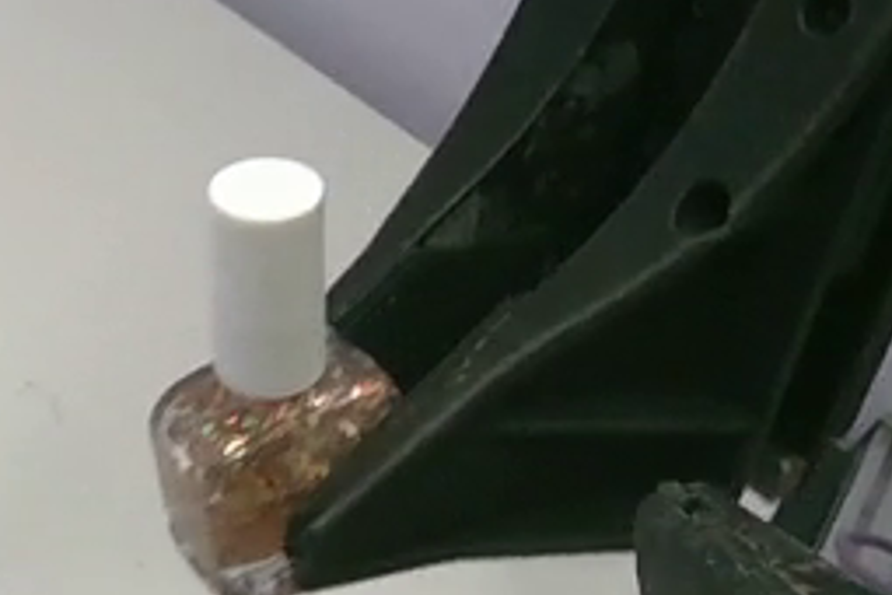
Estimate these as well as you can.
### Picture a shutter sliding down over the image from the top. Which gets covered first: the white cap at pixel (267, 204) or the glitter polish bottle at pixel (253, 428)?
the white cap

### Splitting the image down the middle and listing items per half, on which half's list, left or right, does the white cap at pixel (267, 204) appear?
left

